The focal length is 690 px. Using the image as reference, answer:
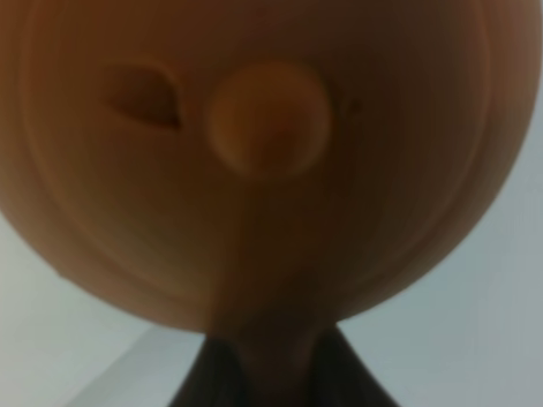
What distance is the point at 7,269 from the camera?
322 millimetres

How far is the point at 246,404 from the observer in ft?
0.346

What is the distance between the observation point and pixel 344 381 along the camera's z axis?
3.80 inches

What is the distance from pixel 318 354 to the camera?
105mm

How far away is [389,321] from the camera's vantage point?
1.154 ft

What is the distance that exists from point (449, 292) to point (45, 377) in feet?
0.708

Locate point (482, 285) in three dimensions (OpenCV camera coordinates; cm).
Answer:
(9.7, 3.8, 32.9)

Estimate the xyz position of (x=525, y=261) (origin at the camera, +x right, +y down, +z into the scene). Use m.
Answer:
(0.115, 0.026, 0.325)

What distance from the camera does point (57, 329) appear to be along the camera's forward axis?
35.2 centimetres

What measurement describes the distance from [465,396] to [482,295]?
4.9 cm

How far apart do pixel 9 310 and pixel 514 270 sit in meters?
0.239

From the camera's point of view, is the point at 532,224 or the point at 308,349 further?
the point at 532,224

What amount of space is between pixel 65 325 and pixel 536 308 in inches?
8.95

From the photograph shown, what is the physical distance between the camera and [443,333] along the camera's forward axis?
0.337m

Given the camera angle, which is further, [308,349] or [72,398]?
[72,398]

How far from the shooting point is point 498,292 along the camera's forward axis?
32.8 centimetres
